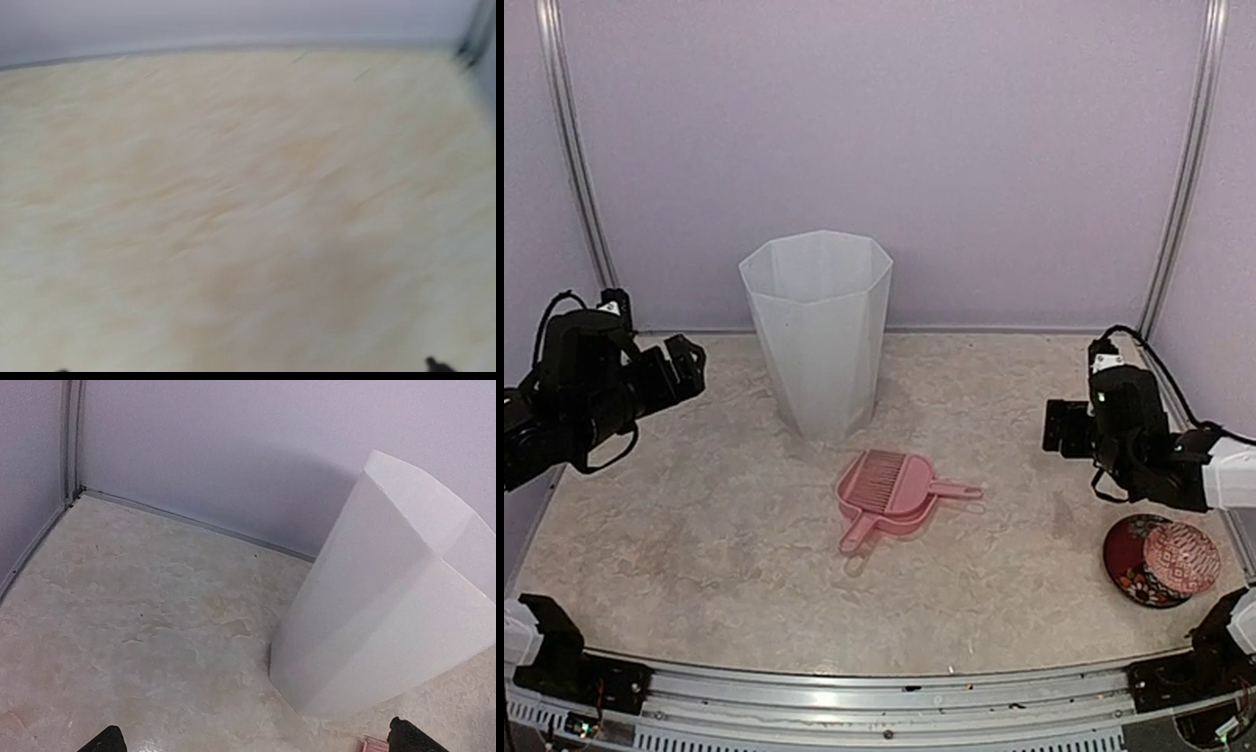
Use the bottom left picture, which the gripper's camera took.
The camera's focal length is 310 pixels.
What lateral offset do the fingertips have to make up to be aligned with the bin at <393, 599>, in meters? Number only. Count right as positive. +0.098
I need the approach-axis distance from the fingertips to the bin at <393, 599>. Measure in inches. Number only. 4.6
